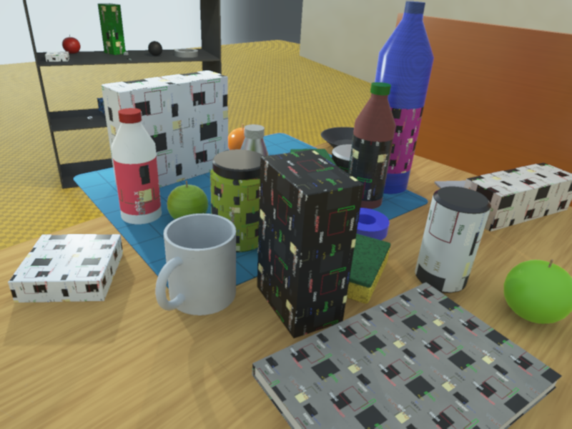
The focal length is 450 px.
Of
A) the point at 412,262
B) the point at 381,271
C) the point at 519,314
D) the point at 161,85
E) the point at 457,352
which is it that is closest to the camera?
the point at 457,352

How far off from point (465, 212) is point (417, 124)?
11.58 inches

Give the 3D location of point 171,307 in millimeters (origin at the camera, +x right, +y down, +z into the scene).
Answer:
(-121, 99, 471)

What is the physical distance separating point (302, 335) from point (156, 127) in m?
0.430

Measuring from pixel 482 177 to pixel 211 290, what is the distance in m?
0.496

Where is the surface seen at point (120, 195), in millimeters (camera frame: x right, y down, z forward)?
(-242, -28, 651)

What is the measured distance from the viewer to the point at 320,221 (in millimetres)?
418

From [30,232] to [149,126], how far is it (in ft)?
4.237

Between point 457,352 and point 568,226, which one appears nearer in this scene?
point 457,352

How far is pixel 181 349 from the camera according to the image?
45.9 centimetres

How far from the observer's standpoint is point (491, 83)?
968 mm

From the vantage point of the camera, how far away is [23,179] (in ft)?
6.986

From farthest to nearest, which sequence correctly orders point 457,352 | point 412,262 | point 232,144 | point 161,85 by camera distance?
point 232,144
point 161,85
point 412,262
point 457,352

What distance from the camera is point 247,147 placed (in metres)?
0.669

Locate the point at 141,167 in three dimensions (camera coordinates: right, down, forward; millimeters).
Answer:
(-203, -66, 626)

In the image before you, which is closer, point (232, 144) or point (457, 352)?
point (457, 352)

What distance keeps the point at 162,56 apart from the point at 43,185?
2.687 ft

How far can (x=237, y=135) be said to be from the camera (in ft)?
2.899

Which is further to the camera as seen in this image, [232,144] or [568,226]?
[232,144]

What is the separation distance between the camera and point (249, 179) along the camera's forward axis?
564 mm

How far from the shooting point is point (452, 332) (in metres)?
0.478

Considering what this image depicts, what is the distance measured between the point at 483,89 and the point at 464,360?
732 millimetres

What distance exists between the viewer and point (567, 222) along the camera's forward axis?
748 millimetres
